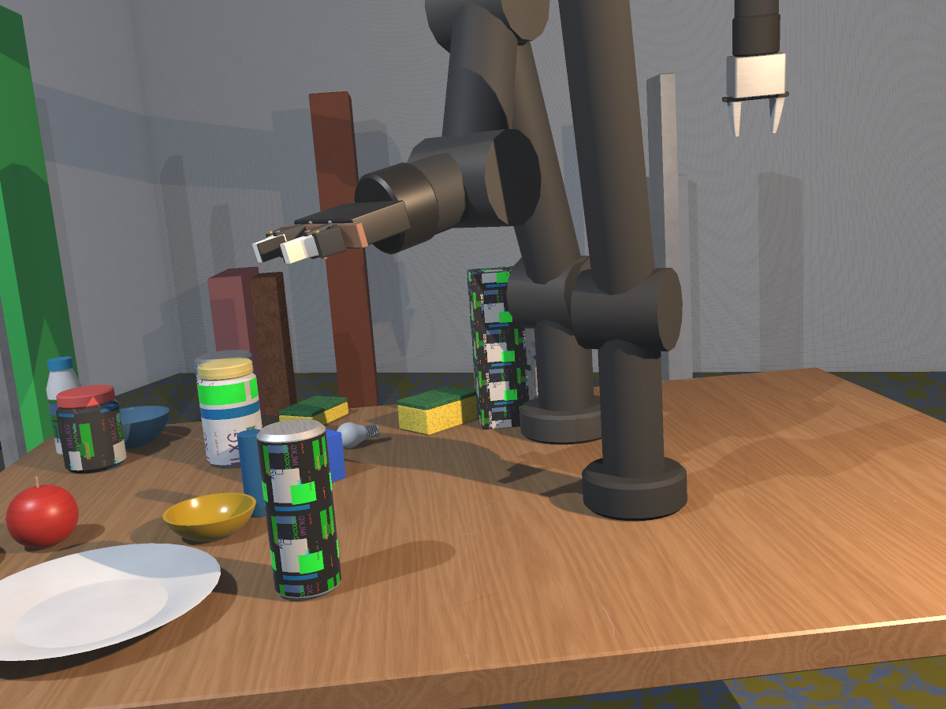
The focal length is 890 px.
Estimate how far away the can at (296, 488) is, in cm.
68.7
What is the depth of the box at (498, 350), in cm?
113.6
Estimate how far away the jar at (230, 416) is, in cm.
104.5
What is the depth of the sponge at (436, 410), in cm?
116.8
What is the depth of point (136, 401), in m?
4.455
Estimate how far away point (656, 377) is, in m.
0.807
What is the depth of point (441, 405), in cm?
114.1
